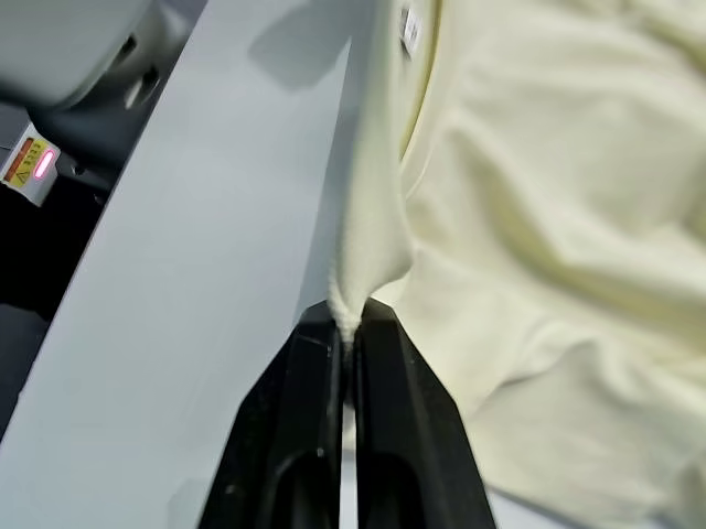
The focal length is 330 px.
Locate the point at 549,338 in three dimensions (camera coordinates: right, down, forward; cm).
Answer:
(8.3, 2.3, 14.1)

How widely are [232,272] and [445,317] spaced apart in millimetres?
98

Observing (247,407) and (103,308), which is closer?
(247,407)

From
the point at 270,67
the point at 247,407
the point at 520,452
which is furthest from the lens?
the point at 270,67

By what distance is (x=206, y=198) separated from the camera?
0.530 feet

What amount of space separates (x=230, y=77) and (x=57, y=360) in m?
0.158

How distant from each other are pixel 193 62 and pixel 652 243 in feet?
0.795

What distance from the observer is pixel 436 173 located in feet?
0.501

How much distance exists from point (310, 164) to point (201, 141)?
5.5 centimetres

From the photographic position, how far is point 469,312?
0.460ft

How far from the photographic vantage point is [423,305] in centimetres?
13.9

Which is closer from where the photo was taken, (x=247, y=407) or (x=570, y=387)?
(x=247, y=407)

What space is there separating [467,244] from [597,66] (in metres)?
0.117

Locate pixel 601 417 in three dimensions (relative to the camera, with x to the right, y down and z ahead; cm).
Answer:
(10.3, 5.5, 13.8)

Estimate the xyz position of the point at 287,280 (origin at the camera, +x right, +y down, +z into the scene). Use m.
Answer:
(-0.031, -0.002, 0.156)

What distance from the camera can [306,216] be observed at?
0.528 ft

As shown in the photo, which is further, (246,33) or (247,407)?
(246,33)

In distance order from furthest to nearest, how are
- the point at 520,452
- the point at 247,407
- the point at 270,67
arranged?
the point at 270,67, the point at 520,452, the point at 247,407

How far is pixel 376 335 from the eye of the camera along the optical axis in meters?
0.073

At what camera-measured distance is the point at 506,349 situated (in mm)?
137

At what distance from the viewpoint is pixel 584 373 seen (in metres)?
0.140

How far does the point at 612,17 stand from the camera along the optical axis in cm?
17.4

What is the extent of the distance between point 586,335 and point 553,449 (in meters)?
0.049
